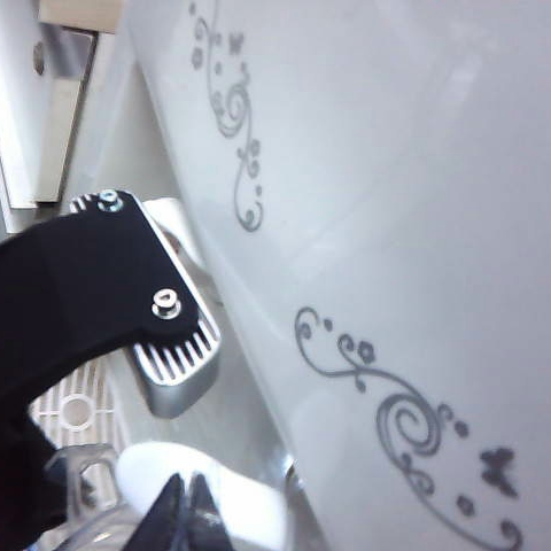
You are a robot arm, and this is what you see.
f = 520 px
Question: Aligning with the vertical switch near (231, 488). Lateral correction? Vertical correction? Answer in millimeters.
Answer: Shift it 8 millimetres right and 30 millimetres down.

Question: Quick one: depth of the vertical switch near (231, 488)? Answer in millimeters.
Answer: Somewhere near 128 millimetres.

